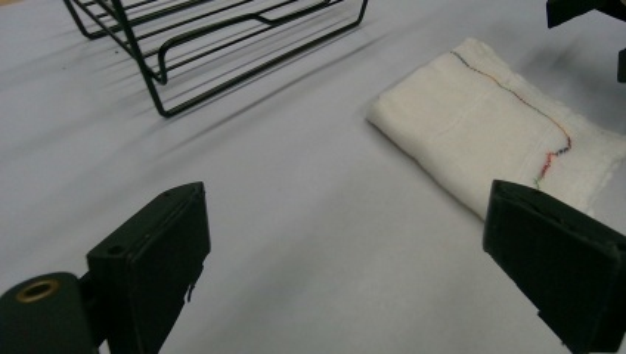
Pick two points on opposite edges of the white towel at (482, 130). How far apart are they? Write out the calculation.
True span ≈ 13.8 cm
Edges: (406, 79), (590, 202)
Span in pixels = √((590 − 406)² + (202 − 79)²) = 221 px
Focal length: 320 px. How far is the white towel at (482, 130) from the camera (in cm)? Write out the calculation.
Distance from the camera = focal length × true span ÷ span in pixels = 320 × 13.8 ÷ 221 = 20.0 cm
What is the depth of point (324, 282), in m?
0.152
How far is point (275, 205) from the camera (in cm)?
17.3
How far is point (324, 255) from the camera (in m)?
0.160
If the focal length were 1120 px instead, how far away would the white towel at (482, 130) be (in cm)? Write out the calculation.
Distance from the camera = focal length × true span ÷ span in pixels = 1120 × 13.8 ÷ 221 = 69.9 cm
